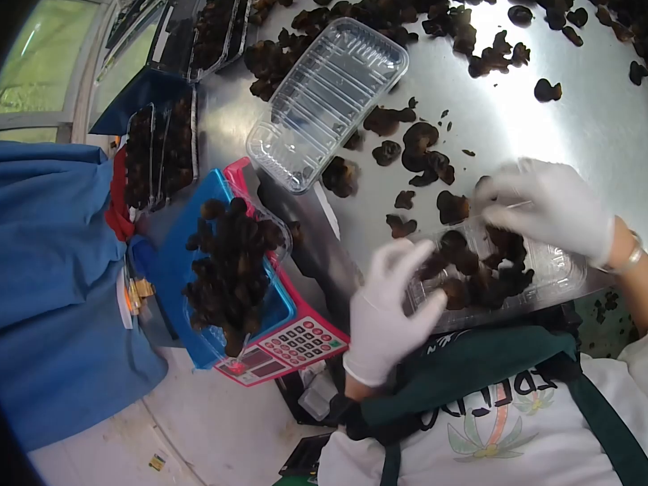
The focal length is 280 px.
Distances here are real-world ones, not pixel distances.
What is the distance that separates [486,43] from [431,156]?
0.634 ft

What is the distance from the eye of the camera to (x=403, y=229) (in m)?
0.341

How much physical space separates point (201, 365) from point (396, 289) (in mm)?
399

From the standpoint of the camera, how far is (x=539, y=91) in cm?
23.0

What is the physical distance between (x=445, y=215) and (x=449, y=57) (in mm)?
223

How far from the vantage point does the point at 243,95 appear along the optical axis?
44.0 cm

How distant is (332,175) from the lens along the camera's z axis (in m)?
0.373

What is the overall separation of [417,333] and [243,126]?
42.7 cm

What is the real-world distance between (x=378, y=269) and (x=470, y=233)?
13.2 cm

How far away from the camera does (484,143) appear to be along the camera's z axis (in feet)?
0.944

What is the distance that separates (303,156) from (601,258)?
14.53 inches

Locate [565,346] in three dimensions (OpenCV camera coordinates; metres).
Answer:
(0.213, 0.099, 0.164)

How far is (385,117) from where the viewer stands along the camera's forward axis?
332 millimetres

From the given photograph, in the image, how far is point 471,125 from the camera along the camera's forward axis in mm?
286

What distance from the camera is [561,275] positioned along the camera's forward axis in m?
0.255

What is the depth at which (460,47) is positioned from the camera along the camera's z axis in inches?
10.36

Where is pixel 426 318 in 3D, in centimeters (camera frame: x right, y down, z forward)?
(10.2, 7.8, 25.9)

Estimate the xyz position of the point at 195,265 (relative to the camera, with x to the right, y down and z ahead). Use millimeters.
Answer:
(-179, 30, 347)
